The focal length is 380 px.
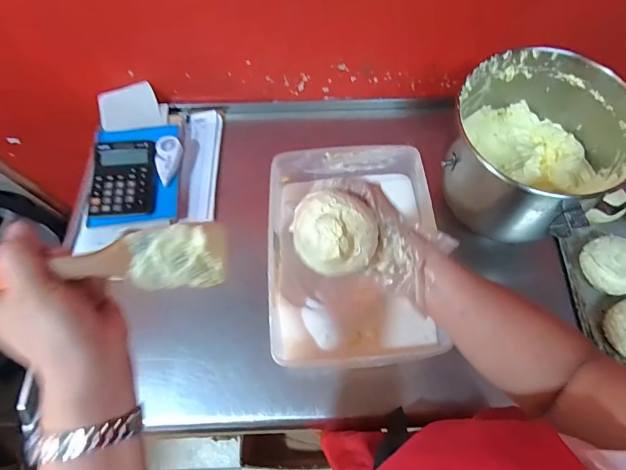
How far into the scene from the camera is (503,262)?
2.506 ft

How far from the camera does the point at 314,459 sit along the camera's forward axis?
0.654 m

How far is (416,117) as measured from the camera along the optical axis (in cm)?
82.5

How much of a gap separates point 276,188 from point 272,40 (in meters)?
0.271

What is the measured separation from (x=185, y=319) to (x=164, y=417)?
150mm

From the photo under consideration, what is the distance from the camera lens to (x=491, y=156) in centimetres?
59.6

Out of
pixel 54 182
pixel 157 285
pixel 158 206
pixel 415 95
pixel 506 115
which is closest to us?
pixel 157 285

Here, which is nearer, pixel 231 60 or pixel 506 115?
pixel 506 115

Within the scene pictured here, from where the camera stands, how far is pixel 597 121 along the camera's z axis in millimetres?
532

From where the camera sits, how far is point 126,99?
2.506 ft

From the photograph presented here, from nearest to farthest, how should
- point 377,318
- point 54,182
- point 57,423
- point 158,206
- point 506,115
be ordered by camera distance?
point 57,423, point 377,318, point 506,115, point 158,206, point 54,182

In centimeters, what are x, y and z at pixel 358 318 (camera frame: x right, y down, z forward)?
(7.0, 12.6, 56.1)

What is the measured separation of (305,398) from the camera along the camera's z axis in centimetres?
56.0

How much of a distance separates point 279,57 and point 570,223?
55.1cm

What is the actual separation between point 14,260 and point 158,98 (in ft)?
1.895

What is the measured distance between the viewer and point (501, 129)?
61.4cm

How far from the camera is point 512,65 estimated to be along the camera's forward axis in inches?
21.03

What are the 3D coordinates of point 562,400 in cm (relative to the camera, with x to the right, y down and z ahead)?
(21.6, 14.3, 30.5)

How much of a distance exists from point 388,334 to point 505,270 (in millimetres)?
378

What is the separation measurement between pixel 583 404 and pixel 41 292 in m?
0.406

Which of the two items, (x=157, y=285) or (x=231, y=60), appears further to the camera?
(x=231, y=60)

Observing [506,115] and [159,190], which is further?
[159,190]

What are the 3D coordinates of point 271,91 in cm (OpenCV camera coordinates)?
(-7.6, -27.6, 75.7)
